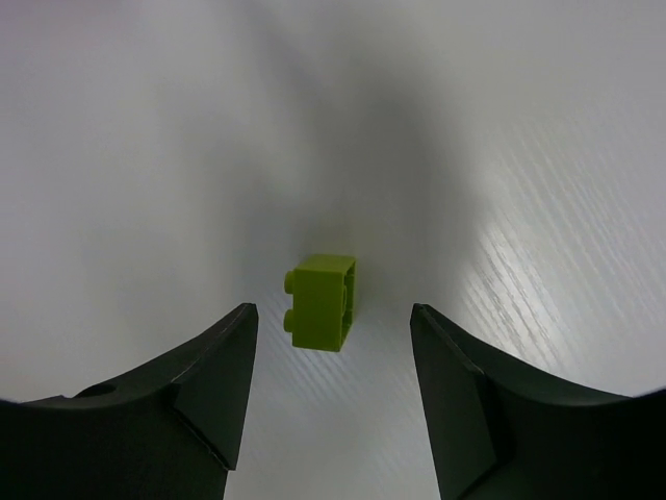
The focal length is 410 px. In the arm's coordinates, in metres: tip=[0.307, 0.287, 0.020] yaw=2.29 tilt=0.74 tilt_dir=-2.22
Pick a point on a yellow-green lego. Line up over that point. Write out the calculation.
Yellow-green lego: pixel (319, 285)
Going straight down, the gripper lands at: (333, 313)
Offset right in the image ≈ -0.005 m
Offset up in the image ≈ 0.010 m
Image right, in the arm's axes = (cos(yaw), sin(yaw)) = (cos(2.29), sin(2.29)) = (-0.659, 0.752)
Image up, in the arm's axes = (-sin(yaw), cos(yaw)) = (-0.752, -0.659)
Move = offset right · image right + offset up · image up = -0.005 · (-0.659, 0.752) + 0.010 · (-0.752, -0.659) = (-0.004, -0.010) m
Goal = tip + move = (0.307, 0.287) + (-0.004, -0.010) = (0.303, 0.277) m
Length of the move = √((-0.004)² + (-0.010)²) = 0.011 m
Lined up before moving (within 0.02 m)? 0.011 < 0.02, so yes
